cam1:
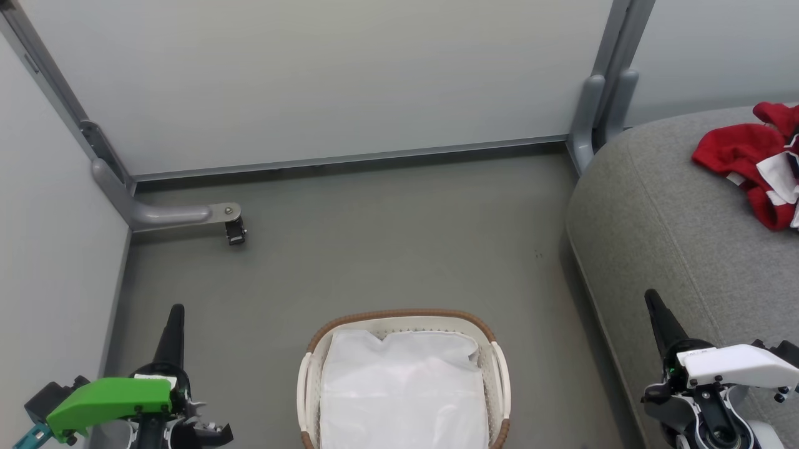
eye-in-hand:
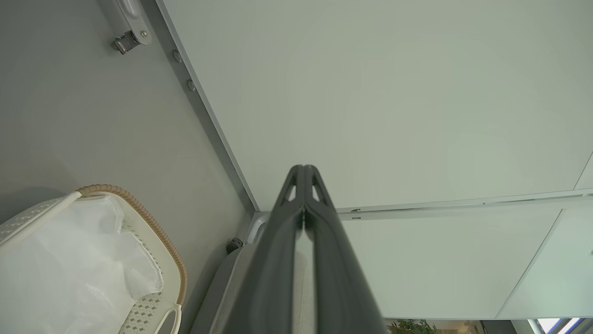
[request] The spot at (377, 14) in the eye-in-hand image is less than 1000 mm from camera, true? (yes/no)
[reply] yes
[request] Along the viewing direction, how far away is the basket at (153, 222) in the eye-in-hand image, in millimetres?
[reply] 394 mm
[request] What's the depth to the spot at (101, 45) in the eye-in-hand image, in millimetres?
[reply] 476 mm
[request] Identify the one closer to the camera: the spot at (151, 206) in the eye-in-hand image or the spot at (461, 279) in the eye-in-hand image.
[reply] the spot at (151, 206) in the eye-in-hand image
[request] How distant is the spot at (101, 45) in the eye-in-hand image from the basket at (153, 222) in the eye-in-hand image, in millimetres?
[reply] 412 mm
